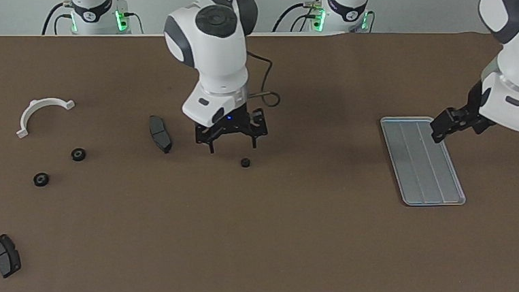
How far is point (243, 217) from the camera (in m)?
0.91
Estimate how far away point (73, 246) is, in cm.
87.0
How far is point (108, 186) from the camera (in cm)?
95.1
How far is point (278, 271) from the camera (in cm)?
84.6
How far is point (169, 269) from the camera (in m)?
0.84
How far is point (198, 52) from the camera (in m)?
0.68
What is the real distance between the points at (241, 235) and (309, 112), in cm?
37.8
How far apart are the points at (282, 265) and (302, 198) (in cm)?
15.9
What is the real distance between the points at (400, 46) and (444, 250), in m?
0.59
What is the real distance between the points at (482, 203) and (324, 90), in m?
0.45
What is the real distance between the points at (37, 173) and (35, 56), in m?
0.39
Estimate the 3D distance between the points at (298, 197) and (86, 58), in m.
0.70
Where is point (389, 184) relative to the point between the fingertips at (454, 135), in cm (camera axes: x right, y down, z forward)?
-6.8, 12.0, 15.0
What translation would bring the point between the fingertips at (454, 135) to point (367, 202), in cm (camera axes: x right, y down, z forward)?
-12.7, 15.8, 12.6
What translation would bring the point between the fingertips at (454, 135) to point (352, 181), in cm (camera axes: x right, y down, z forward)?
-15.4, 11.5, 15.4
